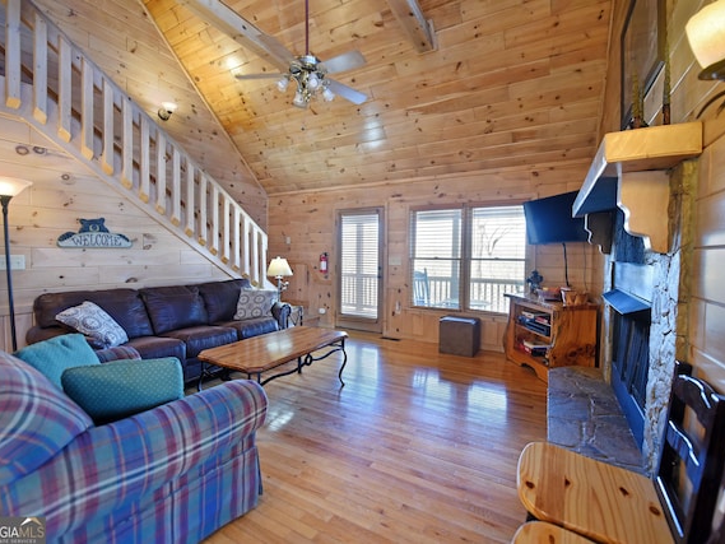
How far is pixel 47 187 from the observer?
10.7 ft

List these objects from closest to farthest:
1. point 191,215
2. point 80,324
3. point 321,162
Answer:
1. point 80,324
2. point 191,215
3. point 321,162

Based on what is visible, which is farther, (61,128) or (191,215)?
(191,215)

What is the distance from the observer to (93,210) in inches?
141

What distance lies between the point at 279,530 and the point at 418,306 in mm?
3784

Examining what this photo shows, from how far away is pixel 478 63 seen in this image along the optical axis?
10.9 ft

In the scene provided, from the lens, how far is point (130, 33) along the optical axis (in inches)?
168

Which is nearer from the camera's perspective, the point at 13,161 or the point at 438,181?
the point at 13,161

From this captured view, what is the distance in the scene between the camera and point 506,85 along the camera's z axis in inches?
136

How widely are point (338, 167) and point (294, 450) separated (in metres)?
4.14

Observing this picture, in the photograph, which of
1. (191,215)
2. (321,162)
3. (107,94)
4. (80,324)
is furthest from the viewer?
(321,162)

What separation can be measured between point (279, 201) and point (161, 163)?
251cm

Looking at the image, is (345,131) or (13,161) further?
(345,131)

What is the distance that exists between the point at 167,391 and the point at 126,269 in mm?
2989

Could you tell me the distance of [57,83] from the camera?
3.56m

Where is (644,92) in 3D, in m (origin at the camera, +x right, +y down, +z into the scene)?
(1.56, -0.99, 1.83)

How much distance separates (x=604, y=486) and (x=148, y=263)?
452cm

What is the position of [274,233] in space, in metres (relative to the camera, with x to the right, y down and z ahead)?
(-1.67, -0.73, 6.57)

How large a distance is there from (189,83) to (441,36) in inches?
144

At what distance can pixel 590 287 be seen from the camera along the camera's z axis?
13.0 feet

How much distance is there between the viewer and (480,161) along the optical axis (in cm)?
441

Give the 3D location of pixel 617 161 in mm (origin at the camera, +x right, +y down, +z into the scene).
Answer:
(952, -414, 1238)

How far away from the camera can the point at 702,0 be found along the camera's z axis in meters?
1.10
